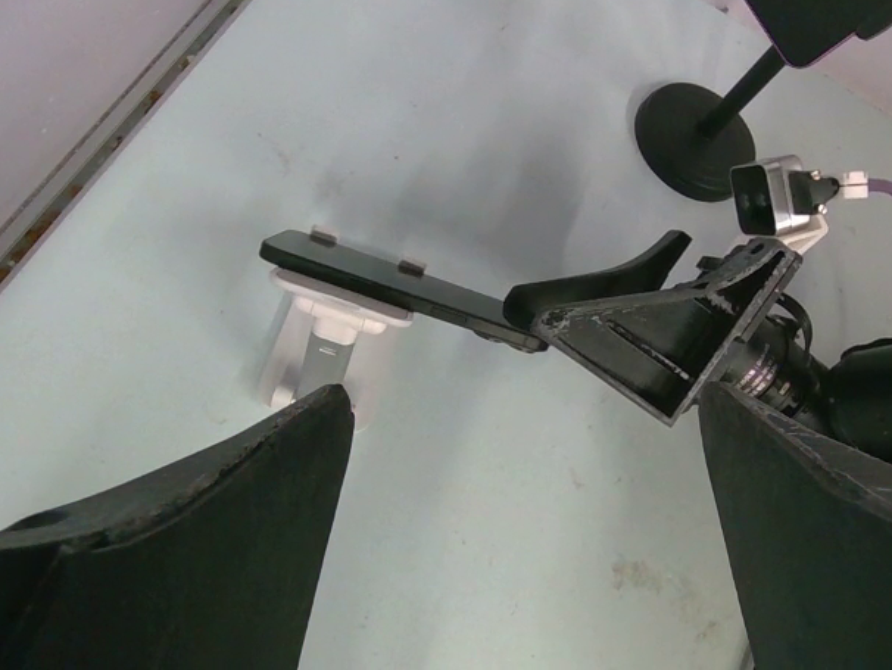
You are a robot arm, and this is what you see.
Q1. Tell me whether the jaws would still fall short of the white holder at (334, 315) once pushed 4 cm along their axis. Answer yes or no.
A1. Yes

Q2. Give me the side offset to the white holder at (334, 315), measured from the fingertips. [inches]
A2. 3.5 in to the left

